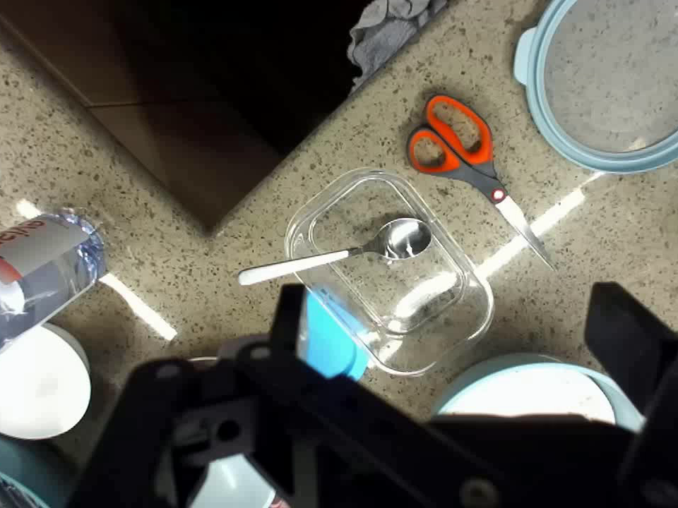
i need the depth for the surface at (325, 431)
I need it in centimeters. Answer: ~8.7 centimeters
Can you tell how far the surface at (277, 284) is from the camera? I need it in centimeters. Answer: ~52.4 centimeters
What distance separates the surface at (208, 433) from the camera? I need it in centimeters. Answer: ~11.3 centimeters
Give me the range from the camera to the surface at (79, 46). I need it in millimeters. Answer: ~634 millimeters
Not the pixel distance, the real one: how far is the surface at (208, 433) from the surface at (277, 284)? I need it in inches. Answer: ~16.2 inches
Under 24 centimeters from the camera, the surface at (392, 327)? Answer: no
